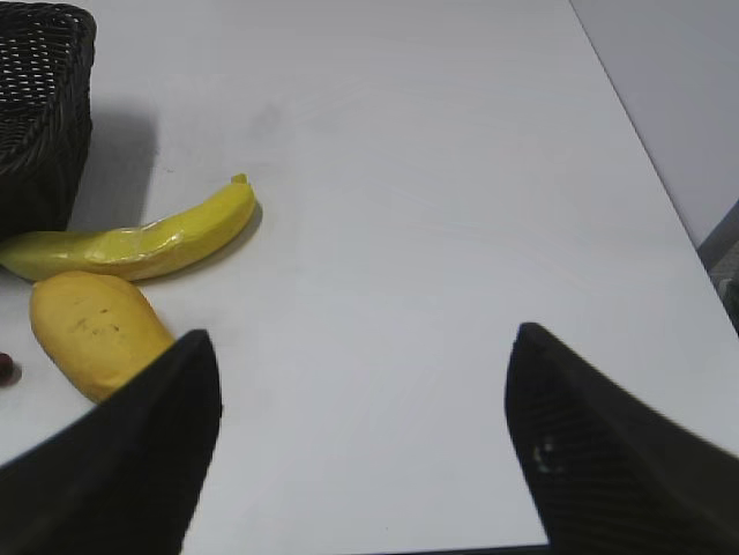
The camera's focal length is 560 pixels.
1. Is the spot at pixel 498,531 nearer to the point the photo was taken from than the spot at pixel 77,201?
yes
2. Tell which is farther away: the spot at pixel 77,282 or the spot at pixel 710,183.
Of the spot at pixel 77,282 and the spot at pixel 710,183, the one farther from the camera is the spot at pixel 710,183.
3. What's the z-distance of the spot at pixel 301,370 from the camera?
The depth of the spot at pixel 301,370 is 0.372 m.
4. The spot at pixel 508,83 vs the spot at pixel 678,58: is the first one farther from the camera?
yes
